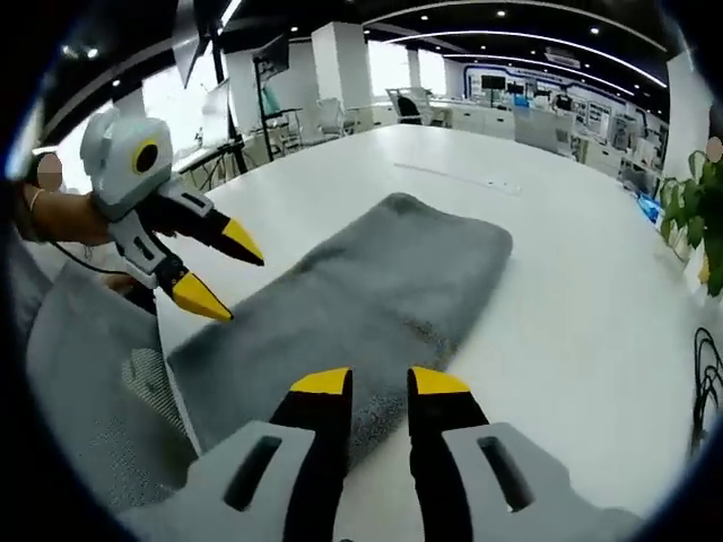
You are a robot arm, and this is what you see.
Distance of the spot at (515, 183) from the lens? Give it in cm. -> 42.6
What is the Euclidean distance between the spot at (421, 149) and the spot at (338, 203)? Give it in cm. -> 39.5
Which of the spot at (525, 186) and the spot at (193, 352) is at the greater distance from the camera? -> spot at (525, 186)
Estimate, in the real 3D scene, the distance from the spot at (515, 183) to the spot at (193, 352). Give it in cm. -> 59.7
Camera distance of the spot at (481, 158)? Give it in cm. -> 56.4
